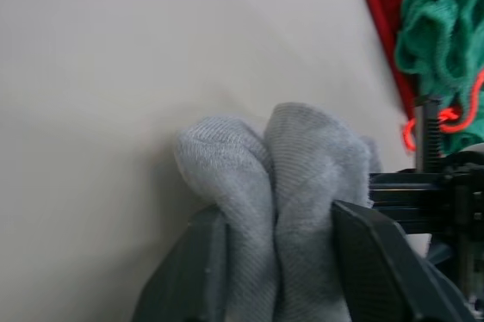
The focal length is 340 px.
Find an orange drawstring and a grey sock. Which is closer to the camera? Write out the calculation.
Orange drawstring: pixel (448, 114), depth ≈ 33.8 cm
Grey sock: pixel (222, 158), depth ≈ 9.6 cm
Comparison: 9.6 < 33.8
Closer to the camera: grey sock
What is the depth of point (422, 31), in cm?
31.7
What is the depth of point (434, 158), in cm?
17.2
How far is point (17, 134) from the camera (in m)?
0.077
